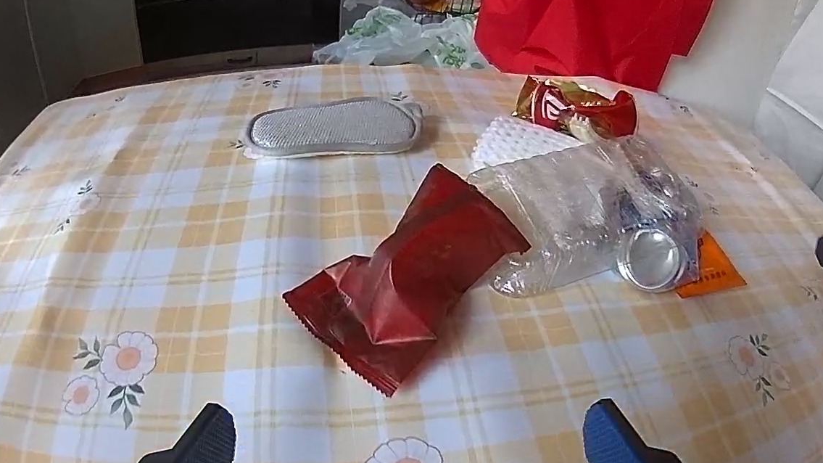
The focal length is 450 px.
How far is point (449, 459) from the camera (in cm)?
20.5
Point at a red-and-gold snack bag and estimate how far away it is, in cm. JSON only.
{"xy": [576, 108], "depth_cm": 34.2}
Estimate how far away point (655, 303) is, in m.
0.290
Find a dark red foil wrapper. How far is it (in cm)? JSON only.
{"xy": [402, 282], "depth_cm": 23.5}
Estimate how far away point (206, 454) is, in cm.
9.0
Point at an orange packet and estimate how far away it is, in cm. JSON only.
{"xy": [710, 271], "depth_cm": 29.3}
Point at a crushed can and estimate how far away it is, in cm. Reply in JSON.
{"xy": [652, 260], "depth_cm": 28.7}
